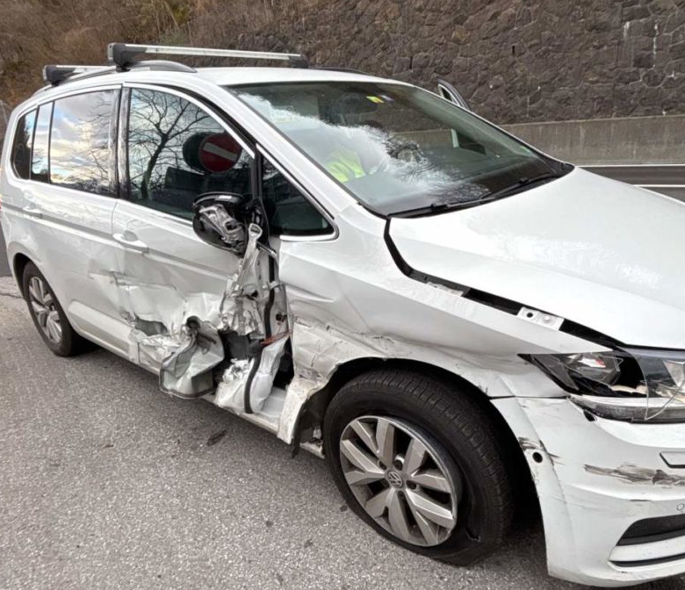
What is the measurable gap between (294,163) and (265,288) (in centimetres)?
51

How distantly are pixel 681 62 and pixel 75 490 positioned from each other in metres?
13.3

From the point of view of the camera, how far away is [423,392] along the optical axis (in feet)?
6.05

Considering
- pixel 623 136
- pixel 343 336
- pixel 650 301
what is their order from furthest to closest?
1. pixel 623 136
2. pixel 343 336
3. pixel 650 301

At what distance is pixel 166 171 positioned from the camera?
270cm

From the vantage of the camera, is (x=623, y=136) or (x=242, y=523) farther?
(x=623, y=136)

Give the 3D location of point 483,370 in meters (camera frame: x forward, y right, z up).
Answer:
(1.68, 0.43, -0.23)

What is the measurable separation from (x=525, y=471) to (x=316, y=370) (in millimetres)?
842

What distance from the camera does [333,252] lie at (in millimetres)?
1992

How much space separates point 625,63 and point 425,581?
43.2 ft

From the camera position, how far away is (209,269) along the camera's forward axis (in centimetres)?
246

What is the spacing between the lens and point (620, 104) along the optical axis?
12.3 metres

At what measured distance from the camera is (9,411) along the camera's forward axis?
11.7 feet

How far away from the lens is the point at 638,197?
249 centimetres

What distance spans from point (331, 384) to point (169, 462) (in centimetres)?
115

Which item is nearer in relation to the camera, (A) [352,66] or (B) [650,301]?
(B) [650,301]

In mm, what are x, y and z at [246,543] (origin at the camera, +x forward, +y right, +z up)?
(2275, -382, -999)

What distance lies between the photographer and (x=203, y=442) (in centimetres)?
299

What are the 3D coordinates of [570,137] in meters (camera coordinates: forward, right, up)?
(12.27, 5.18, 3.58)

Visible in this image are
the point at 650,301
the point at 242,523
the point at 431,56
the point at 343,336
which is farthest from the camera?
the point at 431,56

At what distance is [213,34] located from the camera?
868 inches

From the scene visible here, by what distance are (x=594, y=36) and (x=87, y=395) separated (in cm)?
1317

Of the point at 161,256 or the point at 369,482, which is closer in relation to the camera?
the point at 369,482
